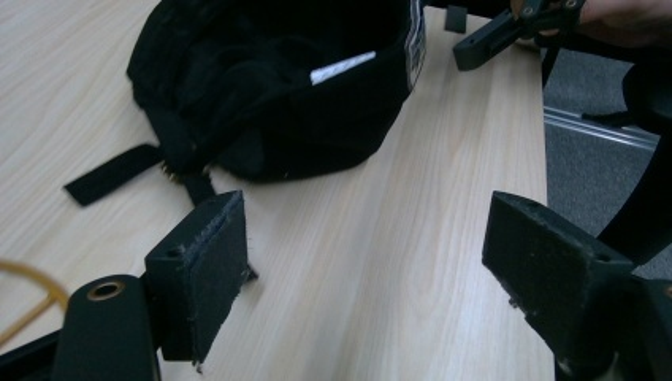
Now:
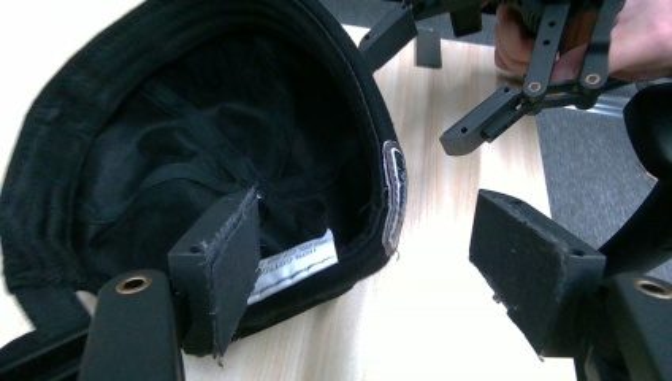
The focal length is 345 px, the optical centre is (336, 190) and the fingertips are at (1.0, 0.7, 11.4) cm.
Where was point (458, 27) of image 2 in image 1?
out of view
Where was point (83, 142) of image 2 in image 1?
[182, 45]
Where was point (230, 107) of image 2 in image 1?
[292, 38]
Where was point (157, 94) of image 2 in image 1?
[239, 20]
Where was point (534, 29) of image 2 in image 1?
out of view
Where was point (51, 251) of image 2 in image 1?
[159, 98]
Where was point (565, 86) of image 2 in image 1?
[552, 13]
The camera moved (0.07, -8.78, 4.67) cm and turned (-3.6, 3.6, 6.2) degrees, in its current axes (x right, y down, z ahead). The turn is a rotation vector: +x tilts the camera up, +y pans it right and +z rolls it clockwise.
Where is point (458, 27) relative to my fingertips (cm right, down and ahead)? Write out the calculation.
In image 1: out of view, so can't triangulate
Estimated depth ≈ 21.6 cm
Right of the camera = (x − centre x) × depth ÷ focal length = (458 − 336) × 21.6 ÷ 345 = 7.6 cm
Down from the camera = (y − centre y) × depth ÷ focal length = (27 − 190) × 21.6 ÷ 345 = -10.2 cm
Offset = (right, down, depth) − fingertips = (7.6, -10.2, 21.6) − (1.0, 0.7, 11.4) = (6.6, -10.9, 10.2) cm
Is that point where the fingertips would close? no
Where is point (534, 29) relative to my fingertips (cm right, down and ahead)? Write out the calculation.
In image 1: out of view, so can't triangulate
Estimated depth ≈ 18.3 cm
Right of the camera ≈ 10.7 cm
Down from the camera ≈ -8.6 cm
Offset = (right, down, depth) − fingertips = (10.7, -8.6, 18.3) − (1.0, 0.7, 11.4) = (9.7, -9.3, 6.9) cm
Is that point where the fingertips would close? no
